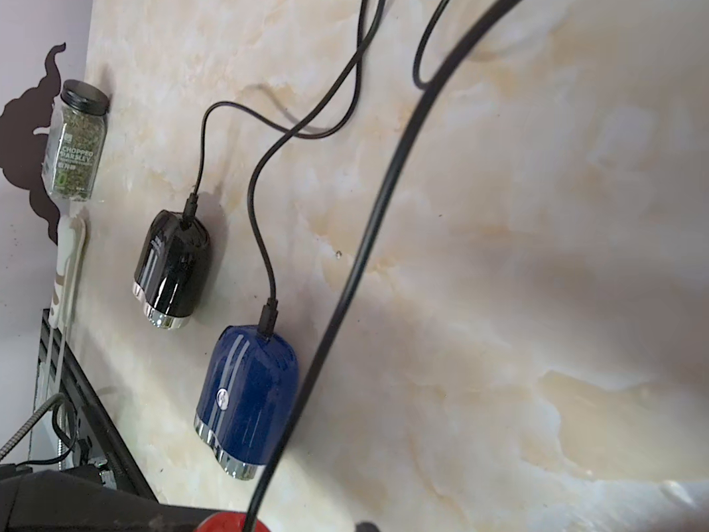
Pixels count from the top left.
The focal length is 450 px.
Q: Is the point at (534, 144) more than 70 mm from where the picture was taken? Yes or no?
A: Yes.
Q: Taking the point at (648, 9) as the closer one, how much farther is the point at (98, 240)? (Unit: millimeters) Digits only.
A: 273
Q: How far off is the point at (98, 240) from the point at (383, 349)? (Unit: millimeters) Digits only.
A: 362
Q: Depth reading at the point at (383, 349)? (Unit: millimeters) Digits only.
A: 199
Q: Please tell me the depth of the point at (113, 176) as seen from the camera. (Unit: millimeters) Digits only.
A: 406
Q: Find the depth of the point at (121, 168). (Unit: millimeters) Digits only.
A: 391
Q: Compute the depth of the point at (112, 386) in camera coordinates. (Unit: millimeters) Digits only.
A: 389
